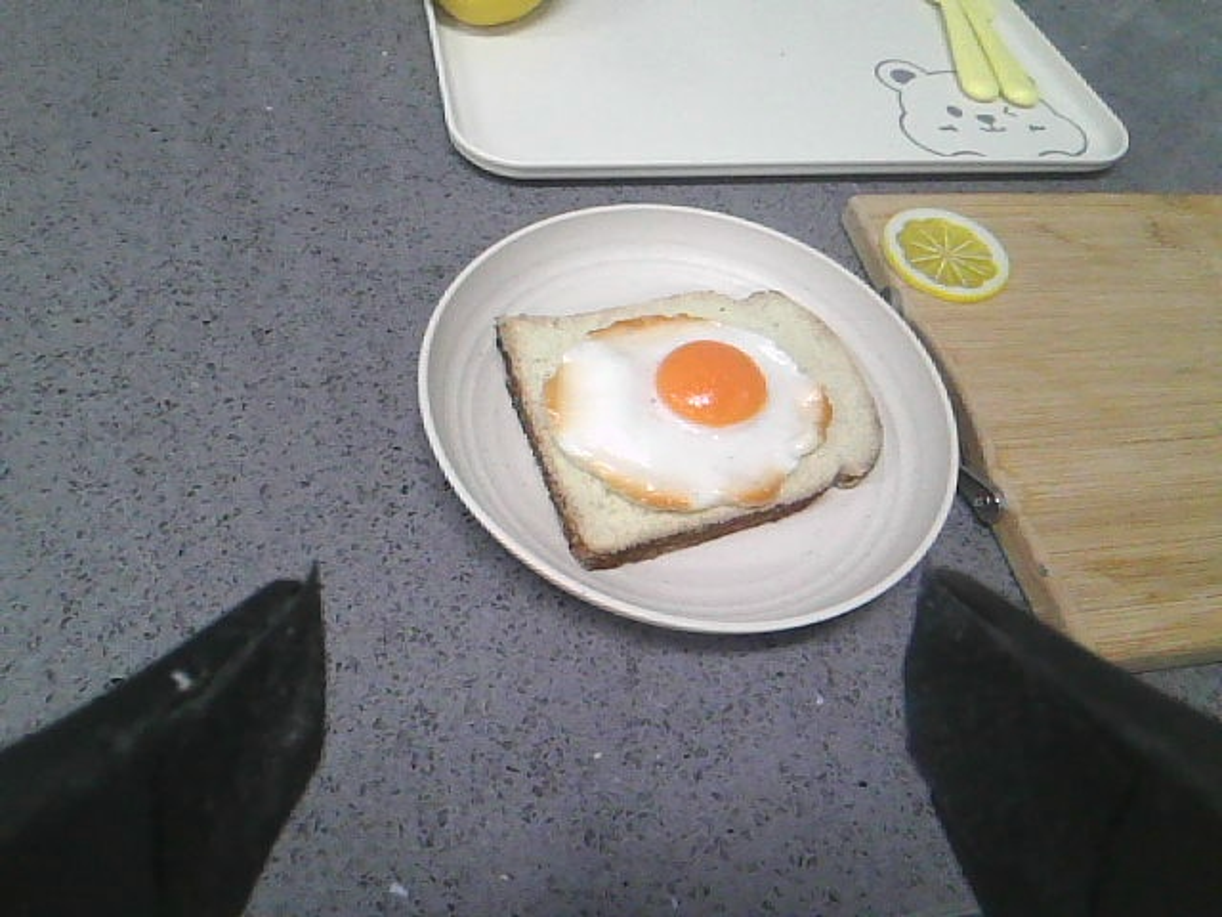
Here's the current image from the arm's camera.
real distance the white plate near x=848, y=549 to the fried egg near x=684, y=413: 0.075m
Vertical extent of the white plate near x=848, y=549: 0.025m
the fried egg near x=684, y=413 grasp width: 0.097m
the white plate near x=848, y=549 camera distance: 0.332m
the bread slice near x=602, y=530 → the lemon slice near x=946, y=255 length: 0.224m
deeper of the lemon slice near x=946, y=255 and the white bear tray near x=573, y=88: The white bear tray
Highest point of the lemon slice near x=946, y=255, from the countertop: 0.018m
